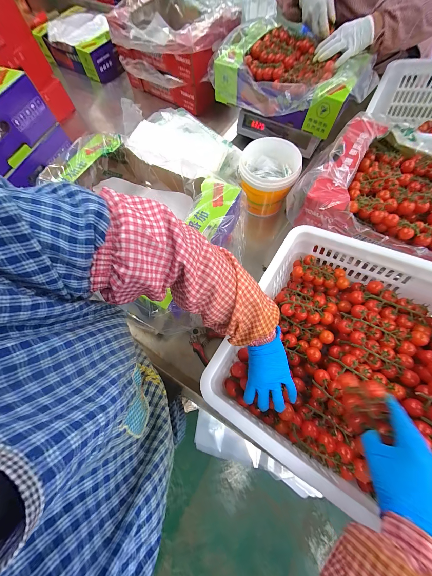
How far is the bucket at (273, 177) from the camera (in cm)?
63.9
